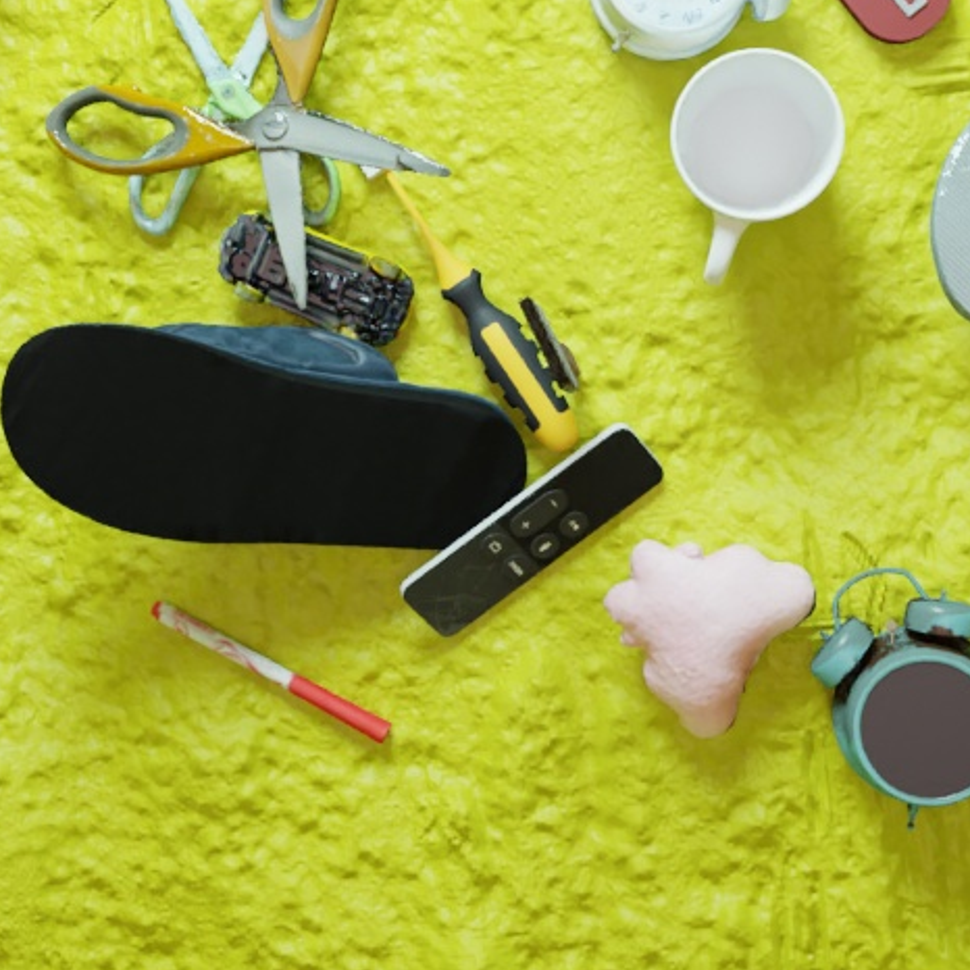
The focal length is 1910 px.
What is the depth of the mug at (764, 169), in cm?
94.1
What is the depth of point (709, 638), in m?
0.939
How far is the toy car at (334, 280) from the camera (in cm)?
99.4
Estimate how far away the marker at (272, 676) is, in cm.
100.9
